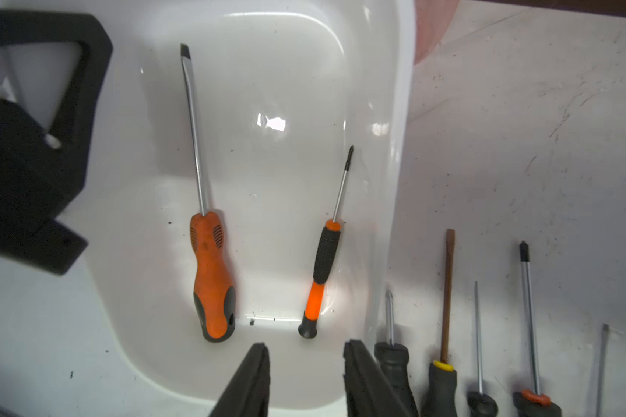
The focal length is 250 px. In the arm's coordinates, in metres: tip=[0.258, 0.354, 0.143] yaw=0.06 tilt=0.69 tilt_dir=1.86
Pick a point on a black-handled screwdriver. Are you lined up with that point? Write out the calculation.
Black-handled screwdriver: pixel (391, 353)
Spot straight below the gripper: (331, 312)
Gap right in the picture ≈ 0.044 m
Gap up in the picture ≈ -0.024 m
Picture right, in the arm's axes = (cos(yaw), sin(yaw)) = (cos(0.06), sin(0.06)) = (0.998, 0.060)
Picture up, in the arm's axes = (-sin(yaw), cos(yaw)) = (-0.060, 0.998)
Move = gap right × picture right + gap up × picture up = 0.044 × (0.998, 0.060) + (-0.024) × (-0.060, 0.998) = (0.045, -0.021) m
Target = tip + move = (0.258, 0.354) + (0.045, -0.021) = (0.303, 0.333) m
Length of the move = √(0.045² + (-0.021)²) = 0.050 m
Lined up (within 0.02 m)? 0.050 ≥ 0.02, so no
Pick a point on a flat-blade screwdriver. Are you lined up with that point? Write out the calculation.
Flat-blade screwdriver: pixel (541, 414)
Spot straight below the gripper: (331, 312)
Gap right in the picture ≈ 0.137 m
Gap up in the picture ≈ -0.054 m
Picture right, in the arm's axes = (cos(yaw), sin(yaw)) = (cos(0.06), sin(0.06)) = (0.998, 0.060)
Picture up, in the arm's axes = (-sin(yaw), cos(yaw)) = (-0.060, 0.998)
Move = gap right × picture right + gap up × picture up = 0.137 × (0.998, 0.060) + (-0.054) × (-0.060, 0.998) = (0.140, -0.046) m
Target = tip + move = (0.258, 0.354) + (0.140, -0.046) = (0.398, 0.308) m
Length of the move = √(0.140² + (-0.046)²) = 0.147 m
Lined up (within 0.02 m)? 0.147 ≥ 0.02, so no
